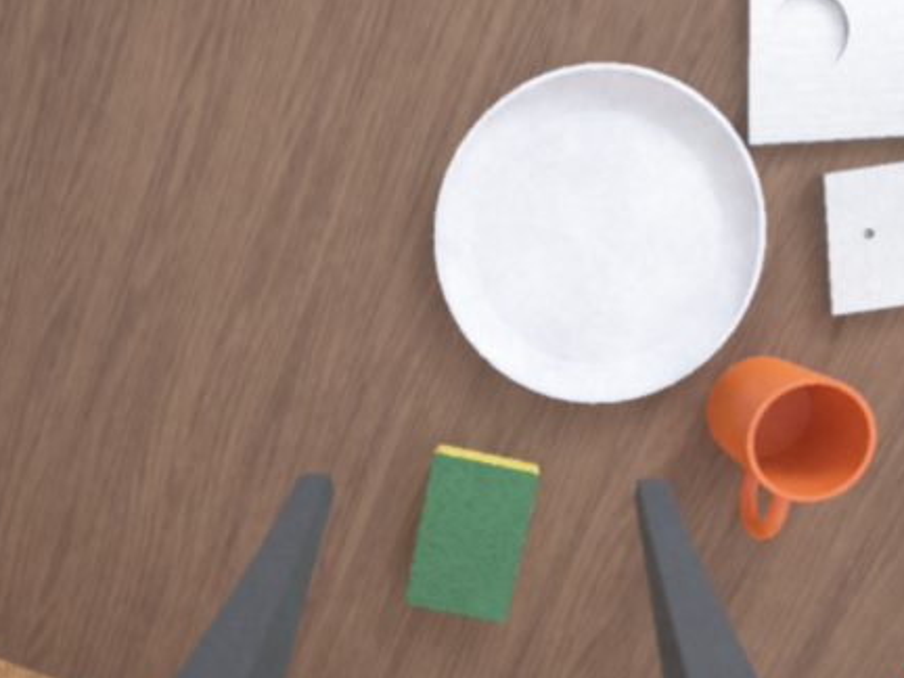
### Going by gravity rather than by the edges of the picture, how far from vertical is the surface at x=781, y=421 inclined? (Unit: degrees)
90

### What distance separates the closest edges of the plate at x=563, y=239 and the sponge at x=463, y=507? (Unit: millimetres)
52

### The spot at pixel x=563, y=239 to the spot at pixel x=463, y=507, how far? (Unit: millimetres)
184

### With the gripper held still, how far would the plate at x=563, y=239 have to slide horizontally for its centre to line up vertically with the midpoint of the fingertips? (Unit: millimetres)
80

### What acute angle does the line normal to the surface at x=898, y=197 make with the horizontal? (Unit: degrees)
90

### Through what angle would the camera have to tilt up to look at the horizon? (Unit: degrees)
82

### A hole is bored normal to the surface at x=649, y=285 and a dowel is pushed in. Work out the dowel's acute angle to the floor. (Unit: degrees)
90

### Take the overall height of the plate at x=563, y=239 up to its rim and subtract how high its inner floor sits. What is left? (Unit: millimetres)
16

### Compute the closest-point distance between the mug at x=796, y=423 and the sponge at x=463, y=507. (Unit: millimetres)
118

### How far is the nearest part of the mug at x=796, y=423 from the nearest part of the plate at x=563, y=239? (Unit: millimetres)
21

